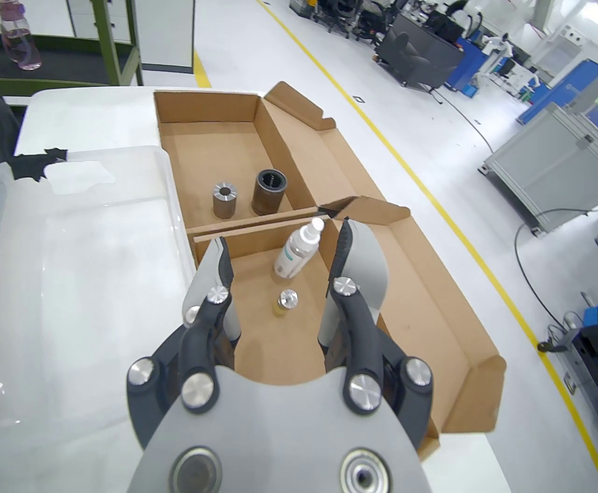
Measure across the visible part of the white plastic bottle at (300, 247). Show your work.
Real size ≈ 4.1 cm
Edge pixels: (288, 237), (311, 257)
Size in the image = sqrt((311 - 288)^2 + (257 - 237)^2) = 30 px
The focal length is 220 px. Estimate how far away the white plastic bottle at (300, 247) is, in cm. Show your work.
Distance from the camera = focal length * real size / size in the image = 220 * 4.1 / 30 = 30.1 cm
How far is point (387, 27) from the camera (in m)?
3.42
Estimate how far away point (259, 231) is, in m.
0.32
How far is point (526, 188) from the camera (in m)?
2.06
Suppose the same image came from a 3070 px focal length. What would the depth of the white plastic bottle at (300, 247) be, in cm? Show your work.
Distance from the camera = focal length * real size / size in the image = 3070 * 4.1 / 30 = 419.6 cm
